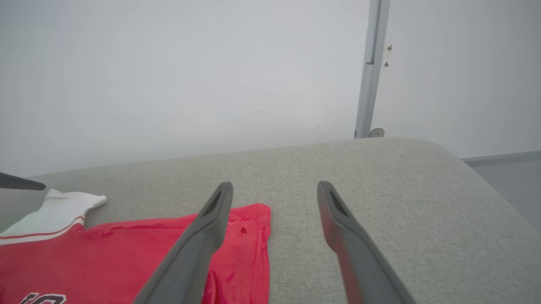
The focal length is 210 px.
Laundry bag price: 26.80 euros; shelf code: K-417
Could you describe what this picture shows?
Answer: Two dark gripper fingers reach over a grey fabric-like surface where a red and white garment lies at the left, with a pale wall behind.
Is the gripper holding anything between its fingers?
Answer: No, nothing between the fingertips.
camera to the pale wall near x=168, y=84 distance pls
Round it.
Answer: ~20 inches
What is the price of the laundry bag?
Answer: The laundry bag costs 26.80 euros.
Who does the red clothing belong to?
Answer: Can't tell from the photo.
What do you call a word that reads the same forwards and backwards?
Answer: A word that reads the same in both directions is called a palindrome.
